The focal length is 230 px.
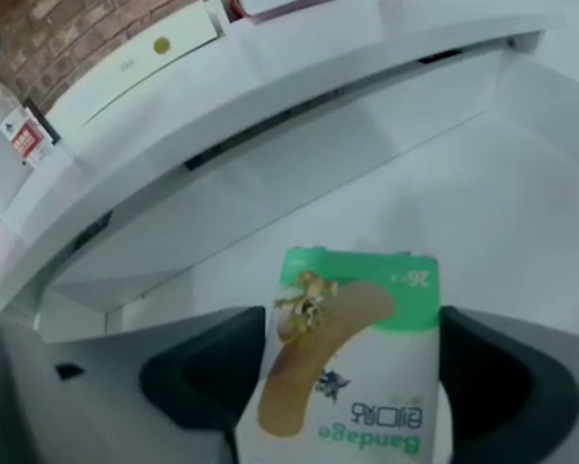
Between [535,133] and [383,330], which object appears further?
[535,133]

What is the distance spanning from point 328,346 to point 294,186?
0.138 meters

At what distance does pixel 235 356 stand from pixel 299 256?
0.151 ft

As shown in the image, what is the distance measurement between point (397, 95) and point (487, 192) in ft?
0.384

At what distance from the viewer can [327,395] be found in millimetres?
79

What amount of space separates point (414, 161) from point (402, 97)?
0.066 metres

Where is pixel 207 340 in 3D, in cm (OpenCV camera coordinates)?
(-2.5, 3.2, 6.7)

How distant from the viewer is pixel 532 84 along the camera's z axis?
11.8 cm

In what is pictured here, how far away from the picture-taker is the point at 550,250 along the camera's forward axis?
10.8cm

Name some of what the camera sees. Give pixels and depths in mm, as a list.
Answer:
- drawer floor (509, 202): 138 mm

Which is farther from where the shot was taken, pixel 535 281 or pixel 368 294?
pixel 535 281

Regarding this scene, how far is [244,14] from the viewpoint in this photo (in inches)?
10.67

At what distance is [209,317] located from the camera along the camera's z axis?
8.2cm

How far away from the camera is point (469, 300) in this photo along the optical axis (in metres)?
0.126

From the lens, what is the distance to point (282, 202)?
205mm

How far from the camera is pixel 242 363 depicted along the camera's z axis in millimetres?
83

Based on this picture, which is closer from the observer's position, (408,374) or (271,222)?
(408,374)

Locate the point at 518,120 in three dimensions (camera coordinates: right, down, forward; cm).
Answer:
(24.9, -11.9, 15.6)
